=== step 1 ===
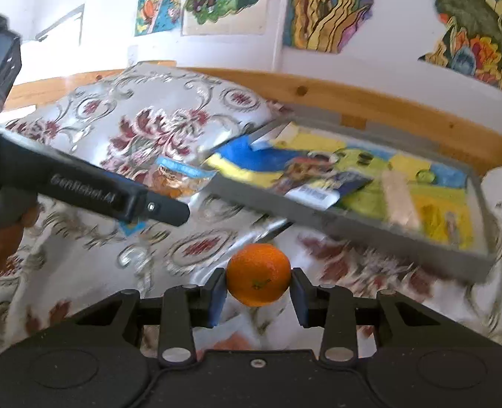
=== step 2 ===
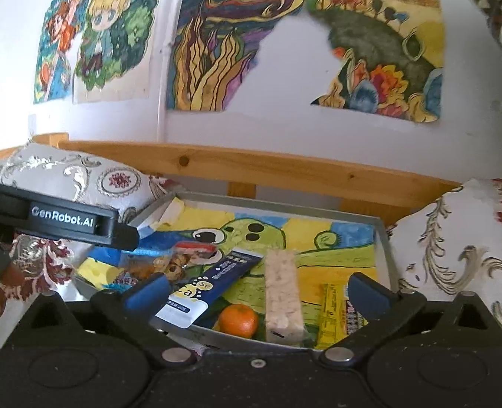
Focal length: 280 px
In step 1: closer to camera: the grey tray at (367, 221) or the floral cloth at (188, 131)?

The grey tray

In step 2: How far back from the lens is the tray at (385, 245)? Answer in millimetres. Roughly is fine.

Around 335 millimetres

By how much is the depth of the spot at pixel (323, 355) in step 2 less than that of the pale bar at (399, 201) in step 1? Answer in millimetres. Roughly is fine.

221 millimetres

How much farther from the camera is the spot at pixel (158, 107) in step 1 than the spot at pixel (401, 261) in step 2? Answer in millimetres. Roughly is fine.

142 millimetres

